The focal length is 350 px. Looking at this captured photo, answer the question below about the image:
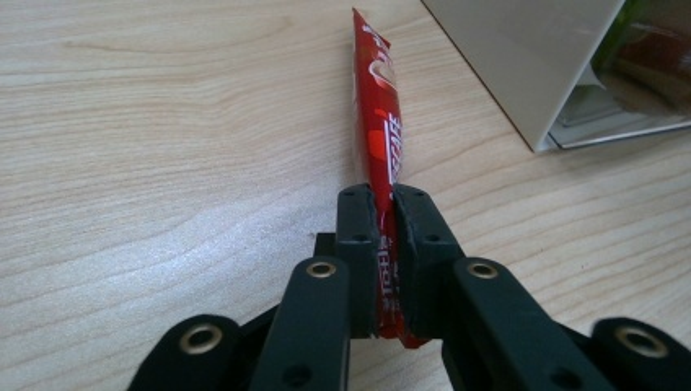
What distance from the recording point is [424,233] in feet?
0.262

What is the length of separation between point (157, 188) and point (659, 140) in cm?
23.1

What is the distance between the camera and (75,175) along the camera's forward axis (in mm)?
122

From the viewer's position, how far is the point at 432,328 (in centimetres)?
8.0

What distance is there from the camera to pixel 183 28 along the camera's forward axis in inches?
6.39

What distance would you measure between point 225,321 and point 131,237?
74 millimetres

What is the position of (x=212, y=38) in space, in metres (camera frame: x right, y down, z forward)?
(-0.061, -0.072, 0.162)

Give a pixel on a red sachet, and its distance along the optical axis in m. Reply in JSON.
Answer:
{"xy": [380, 147], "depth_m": 0.108}

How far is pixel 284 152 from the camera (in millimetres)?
140

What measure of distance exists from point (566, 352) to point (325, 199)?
3.69 inches

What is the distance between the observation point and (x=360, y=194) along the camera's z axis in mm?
99

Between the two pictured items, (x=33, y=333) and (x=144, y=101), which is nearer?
(x=33, y=333)

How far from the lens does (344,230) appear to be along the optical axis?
82mm

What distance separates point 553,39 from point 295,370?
149mm

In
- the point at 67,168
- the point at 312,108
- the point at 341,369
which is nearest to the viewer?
the point at 341,369

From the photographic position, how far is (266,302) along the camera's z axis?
11.2 centimetres

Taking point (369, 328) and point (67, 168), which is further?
point (67, 168)

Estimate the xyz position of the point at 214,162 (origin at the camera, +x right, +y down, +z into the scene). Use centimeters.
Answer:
(-4.9, -1.2, 13.3)
